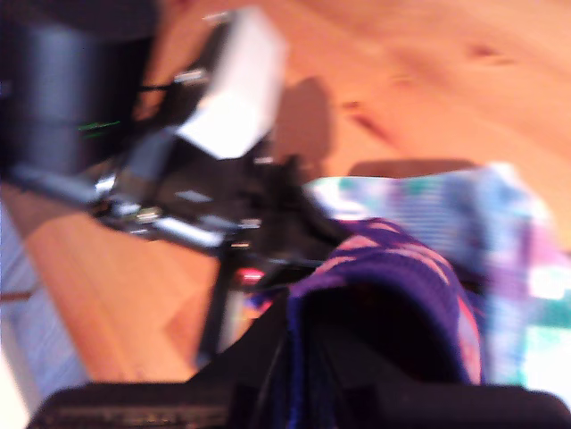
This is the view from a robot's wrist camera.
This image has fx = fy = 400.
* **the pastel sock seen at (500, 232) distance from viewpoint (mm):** 231
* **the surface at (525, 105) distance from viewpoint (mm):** 264
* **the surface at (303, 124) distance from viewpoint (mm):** 329
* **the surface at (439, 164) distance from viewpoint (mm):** 278
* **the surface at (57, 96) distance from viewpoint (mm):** 142
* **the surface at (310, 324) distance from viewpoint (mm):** 104
